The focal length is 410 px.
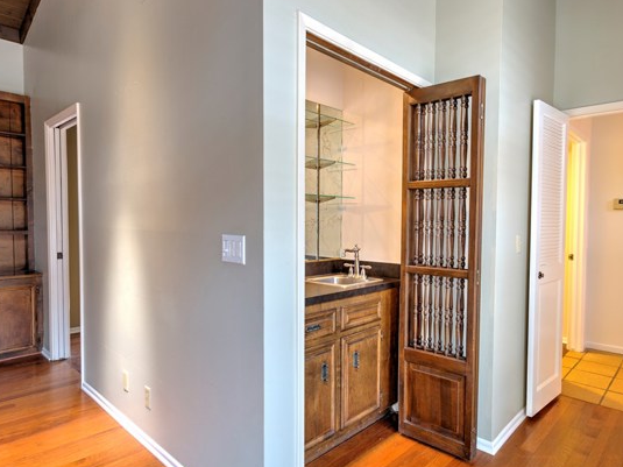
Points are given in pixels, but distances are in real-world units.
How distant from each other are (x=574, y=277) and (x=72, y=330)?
552 centimetres

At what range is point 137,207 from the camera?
2.38 metres

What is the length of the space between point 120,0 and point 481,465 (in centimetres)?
341

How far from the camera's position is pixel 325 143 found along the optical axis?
333 cm

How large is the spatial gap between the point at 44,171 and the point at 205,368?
9.84 feet

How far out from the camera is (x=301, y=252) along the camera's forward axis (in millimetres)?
1711

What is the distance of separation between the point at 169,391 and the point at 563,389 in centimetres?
301

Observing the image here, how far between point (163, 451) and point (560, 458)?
7.22ft

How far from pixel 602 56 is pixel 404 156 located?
166cm

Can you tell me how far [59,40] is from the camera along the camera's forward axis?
10.9 feet

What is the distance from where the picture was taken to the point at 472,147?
7.24 ft

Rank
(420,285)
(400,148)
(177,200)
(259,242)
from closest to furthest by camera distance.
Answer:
(259,242) → (177,200) → (420,285) → (400,148)

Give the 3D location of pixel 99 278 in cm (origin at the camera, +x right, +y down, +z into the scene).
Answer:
(-145, 31, 283)

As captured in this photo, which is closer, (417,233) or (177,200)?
(177,200)

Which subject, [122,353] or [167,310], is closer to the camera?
[167,310]

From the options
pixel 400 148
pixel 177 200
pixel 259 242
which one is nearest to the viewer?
pixel 259 242

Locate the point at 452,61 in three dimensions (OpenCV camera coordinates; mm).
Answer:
(852, -1039, 2456)

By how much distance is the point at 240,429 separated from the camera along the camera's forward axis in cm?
171

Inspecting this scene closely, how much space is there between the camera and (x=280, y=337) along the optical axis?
64.9 inches

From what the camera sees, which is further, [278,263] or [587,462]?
[587,462]

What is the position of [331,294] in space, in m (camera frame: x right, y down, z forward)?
(0.11, 0.32, 2.18)

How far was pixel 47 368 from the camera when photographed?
365 cm

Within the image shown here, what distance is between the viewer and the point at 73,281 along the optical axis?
4.49 metres
